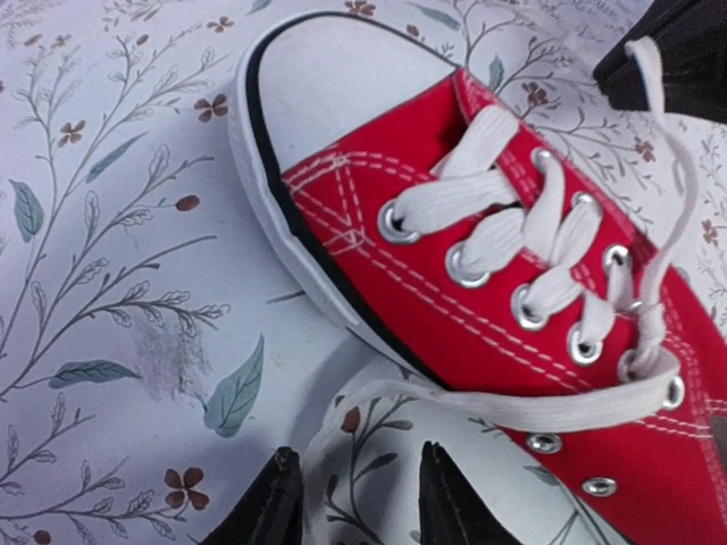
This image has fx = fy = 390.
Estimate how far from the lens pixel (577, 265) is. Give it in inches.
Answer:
The depth is 3.2 in.
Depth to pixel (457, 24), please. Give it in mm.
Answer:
About 171 mm from the camera.
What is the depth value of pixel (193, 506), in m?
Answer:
Looks like 0.092 m.
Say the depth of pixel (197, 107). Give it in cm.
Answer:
It's about 13.3 cm away.
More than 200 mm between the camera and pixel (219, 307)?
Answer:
nope
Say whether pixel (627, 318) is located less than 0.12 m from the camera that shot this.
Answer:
yep
